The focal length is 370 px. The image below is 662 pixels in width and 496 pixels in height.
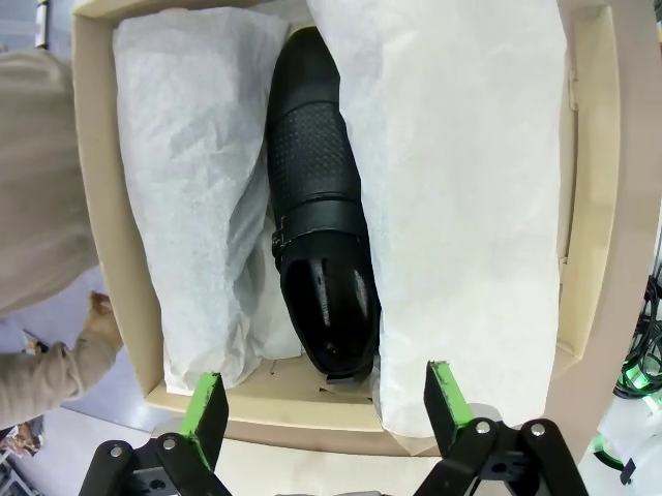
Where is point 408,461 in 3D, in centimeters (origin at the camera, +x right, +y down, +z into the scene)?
(10.1, 26.0, 43.1)

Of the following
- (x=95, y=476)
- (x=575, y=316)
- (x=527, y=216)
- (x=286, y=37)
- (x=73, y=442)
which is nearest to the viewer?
(x=95, y=476)

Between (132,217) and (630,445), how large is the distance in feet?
2.588

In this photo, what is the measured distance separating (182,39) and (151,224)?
139 millimetres

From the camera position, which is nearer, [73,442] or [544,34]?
[544,34]

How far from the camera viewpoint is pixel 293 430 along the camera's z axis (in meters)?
0.440

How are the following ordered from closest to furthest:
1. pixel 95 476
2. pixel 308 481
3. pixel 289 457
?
pixel 95 476
pixel 308 481
pixel 289 457

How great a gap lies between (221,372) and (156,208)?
156 millimetres

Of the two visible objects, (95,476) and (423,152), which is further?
(423,152)

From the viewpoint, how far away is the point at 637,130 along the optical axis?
10.39 inches

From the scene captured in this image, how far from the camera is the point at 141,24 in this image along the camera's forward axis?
203 mm

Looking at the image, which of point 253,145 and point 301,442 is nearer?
point 253,145

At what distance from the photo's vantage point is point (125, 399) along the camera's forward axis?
1893 mm

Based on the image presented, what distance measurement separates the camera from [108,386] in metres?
1.878

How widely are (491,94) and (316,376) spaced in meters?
0.274

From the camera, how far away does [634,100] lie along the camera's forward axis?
0.833 ft

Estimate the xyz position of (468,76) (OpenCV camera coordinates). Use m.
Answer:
(0.082, -0.109, 0.195)

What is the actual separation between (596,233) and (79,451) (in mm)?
3247

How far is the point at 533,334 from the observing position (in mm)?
246

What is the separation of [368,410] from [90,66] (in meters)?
0.343

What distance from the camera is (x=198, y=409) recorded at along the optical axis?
0.365 feet

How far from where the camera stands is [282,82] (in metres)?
0.256

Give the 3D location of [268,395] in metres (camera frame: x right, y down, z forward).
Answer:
(-0.054, 0.118, 0.313)
